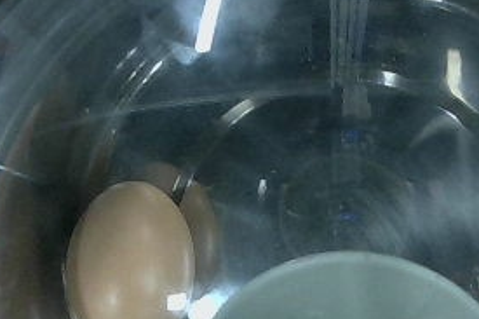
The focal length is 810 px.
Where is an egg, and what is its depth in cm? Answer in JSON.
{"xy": [131, 251], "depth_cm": 26.0}
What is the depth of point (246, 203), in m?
0.300
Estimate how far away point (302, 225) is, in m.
0.303
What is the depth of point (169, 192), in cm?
28.5
